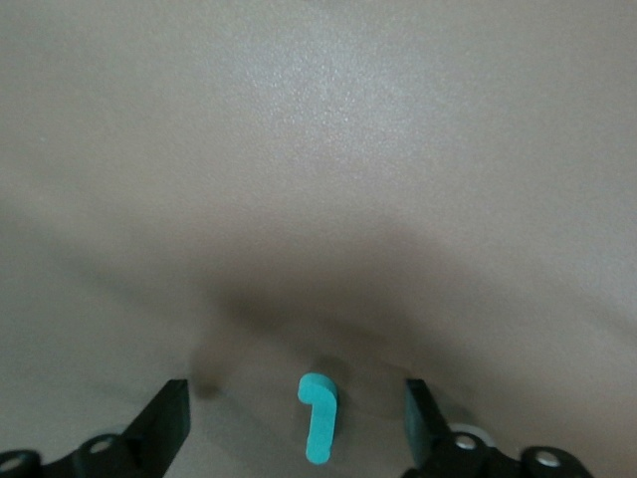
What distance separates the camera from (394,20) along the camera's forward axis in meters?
0.128

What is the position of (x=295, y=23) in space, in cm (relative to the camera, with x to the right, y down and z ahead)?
(-0.9, -7.4, 12.9)

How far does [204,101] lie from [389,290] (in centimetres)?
9.4

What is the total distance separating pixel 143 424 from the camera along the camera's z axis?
0.117 meters

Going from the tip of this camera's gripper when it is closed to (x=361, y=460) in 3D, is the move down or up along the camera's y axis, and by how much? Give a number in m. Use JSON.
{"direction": "down", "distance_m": 0.024}

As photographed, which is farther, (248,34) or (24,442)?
(24,442)

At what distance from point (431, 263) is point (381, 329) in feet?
0.100

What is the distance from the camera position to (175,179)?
13.8 cm

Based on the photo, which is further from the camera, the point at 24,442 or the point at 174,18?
the point at 24,442

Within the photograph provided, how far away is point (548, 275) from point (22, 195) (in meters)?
0.195

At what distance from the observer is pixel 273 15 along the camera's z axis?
0.129 meters

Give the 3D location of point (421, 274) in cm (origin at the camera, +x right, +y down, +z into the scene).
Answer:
(3.6, 1.1, 14.1)

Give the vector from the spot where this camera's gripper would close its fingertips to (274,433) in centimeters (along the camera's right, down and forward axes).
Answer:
(-0.8, 1.3, -1.3)

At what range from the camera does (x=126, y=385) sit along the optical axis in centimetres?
15.0

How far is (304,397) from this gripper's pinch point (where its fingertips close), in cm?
2.2

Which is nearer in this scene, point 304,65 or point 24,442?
point 304,65

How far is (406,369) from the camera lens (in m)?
0.146

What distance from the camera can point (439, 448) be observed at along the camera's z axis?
104mm

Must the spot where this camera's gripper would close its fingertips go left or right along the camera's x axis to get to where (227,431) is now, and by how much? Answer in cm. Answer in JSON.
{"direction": "left", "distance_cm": 2.7}

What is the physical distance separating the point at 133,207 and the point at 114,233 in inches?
0.49

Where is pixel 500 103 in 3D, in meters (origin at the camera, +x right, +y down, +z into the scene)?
(0.061, -0.048, 0.131)

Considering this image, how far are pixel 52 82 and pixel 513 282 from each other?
179mm

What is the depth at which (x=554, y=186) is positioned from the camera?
0.135 m

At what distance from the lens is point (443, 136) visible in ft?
0.437

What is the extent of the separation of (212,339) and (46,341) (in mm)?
66
